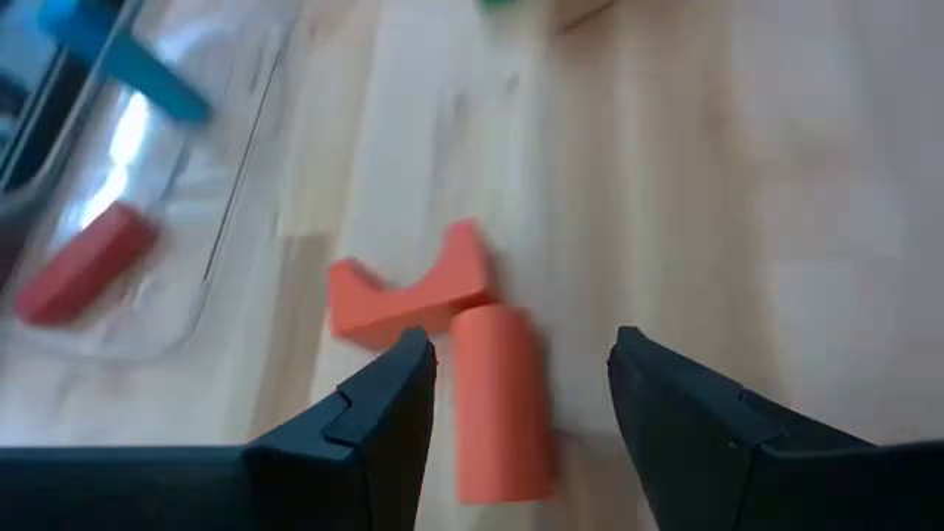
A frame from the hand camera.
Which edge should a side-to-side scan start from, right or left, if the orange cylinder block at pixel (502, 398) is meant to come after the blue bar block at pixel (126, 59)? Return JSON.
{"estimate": "left"}
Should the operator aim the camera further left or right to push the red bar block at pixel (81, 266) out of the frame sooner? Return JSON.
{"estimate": "right"}
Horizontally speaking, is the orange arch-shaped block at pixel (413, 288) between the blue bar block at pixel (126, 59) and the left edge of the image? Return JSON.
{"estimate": "no"}
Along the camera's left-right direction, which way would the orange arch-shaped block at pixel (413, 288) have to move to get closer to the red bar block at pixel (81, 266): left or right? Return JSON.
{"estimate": "left"}
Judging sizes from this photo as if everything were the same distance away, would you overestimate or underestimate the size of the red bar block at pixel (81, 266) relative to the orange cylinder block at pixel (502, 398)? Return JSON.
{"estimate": "underestimate"}
